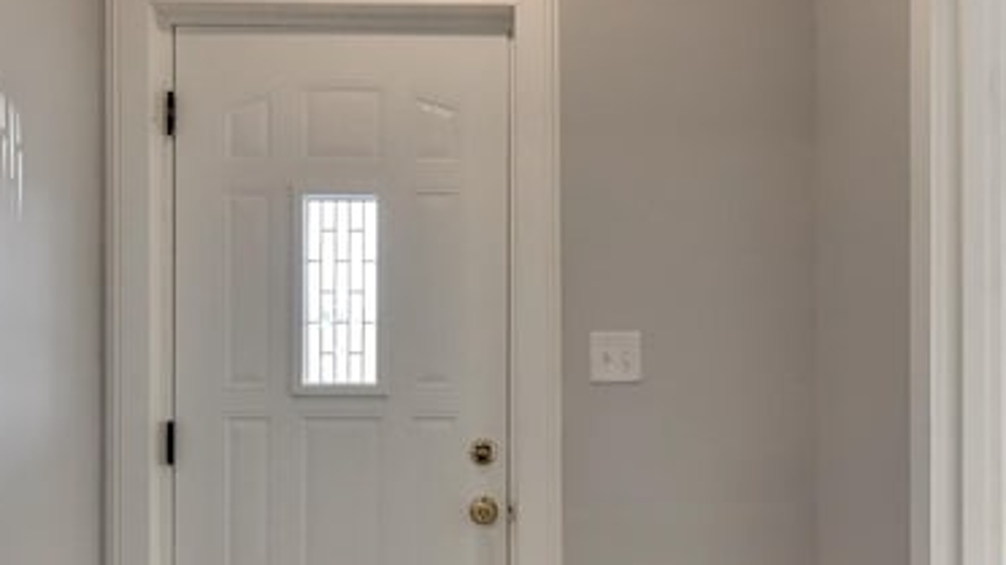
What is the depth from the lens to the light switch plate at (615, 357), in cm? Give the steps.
Edge pixels: (588, 357), (642, 357)
Real size parallel to the image plane ≈ 12.5 cm
Apparent size = 642 - 588 = 54 px
Focal length ≈ 930 px
Depth = focal length · real size / apparent size = 930 · 12.5 / 54 = 215.3 cm
